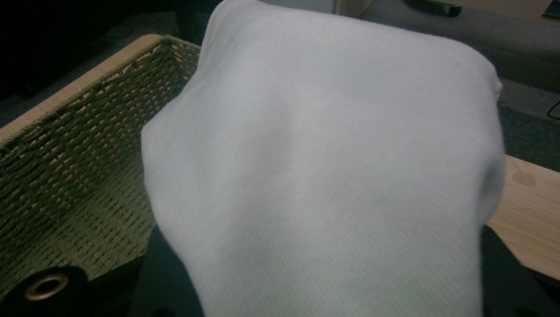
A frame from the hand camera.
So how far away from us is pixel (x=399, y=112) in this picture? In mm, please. 65 millimeters
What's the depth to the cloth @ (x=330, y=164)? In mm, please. 64 millimeters
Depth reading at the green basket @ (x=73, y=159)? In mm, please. 321 millimeters
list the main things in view A piece of white fabric, a greenish basket with a light-coloured rim, a light wooden surface on the right and a dark part with a brass-coloured ring at the bottom left.
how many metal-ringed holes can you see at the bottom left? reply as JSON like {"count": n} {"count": 1}
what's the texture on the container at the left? It has a woven, basket-like texture.
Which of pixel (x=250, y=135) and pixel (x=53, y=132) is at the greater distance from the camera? pixel (x=53, y=132)
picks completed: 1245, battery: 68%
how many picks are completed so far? 1245 picks have been completed.
